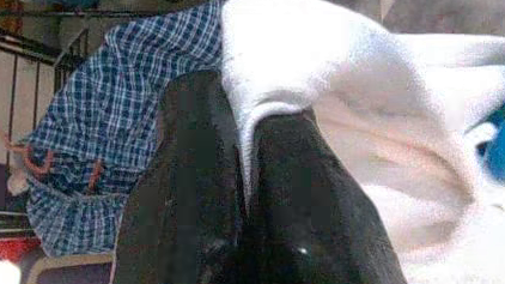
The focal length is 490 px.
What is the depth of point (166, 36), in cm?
65.2
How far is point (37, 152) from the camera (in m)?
0.664
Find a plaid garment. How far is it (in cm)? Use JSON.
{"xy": [102, 114], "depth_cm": 64.6}
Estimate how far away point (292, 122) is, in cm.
7.0
